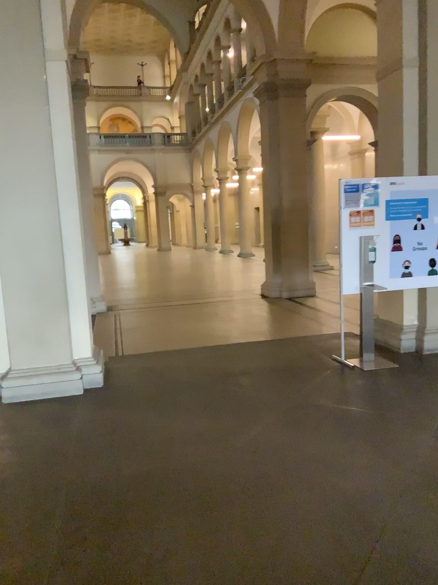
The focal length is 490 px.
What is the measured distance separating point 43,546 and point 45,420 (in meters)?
1.67

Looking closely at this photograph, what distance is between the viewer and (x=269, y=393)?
14.2 feet

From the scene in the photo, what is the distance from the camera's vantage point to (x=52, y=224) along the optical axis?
4500 mm

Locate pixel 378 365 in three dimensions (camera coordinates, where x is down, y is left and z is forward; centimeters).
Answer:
(79, -161, 486)

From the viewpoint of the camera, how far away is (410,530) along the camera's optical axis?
2.37 meters

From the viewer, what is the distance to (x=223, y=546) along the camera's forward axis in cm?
232

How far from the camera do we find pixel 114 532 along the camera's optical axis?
2.46m

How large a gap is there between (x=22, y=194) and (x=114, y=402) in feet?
6.74

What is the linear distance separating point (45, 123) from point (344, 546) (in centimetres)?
406

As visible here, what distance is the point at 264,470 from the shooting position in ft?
9.82

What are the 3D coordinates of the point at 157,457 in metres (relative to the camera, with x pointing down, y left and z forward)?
(1.13, 0.40, 3.23)

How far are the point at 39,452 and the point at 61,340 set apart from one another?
4.76ft

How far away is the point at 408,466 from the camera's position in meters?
2.95

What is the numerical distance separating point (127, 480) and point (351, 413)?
70.7 inches

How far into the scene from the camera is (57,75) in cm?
439

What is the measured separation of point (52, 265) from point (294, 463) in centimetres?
284

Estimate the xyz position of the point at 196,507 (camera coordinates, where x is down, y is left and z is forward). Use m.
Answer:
(1.20, 0.12, 2.65)

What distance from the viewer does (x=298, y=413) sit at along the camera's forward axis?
3838mm
